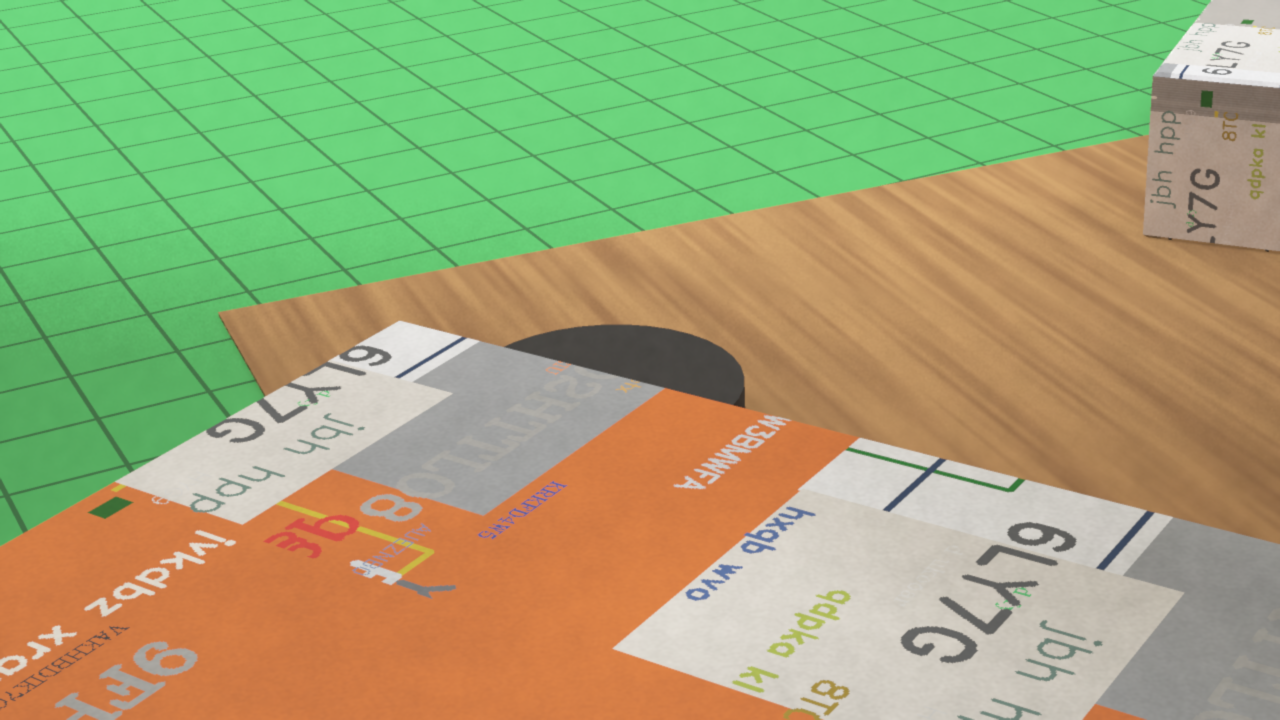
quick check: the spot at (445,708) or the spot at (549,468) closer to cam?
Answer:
the spot at (445,708)
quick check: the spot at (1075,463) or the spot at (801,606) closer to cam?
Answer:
the spot at (801,606)
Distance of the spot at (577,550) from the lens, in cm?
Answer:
approximately 28.2cm
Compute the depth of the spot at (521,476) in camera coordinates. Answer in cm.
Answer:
approximately 30.2cm
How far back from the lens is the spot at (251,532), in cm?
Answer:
approximately 29.1cm
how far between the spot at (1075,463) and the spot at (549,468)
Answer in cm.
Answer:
approximately 11.0cm
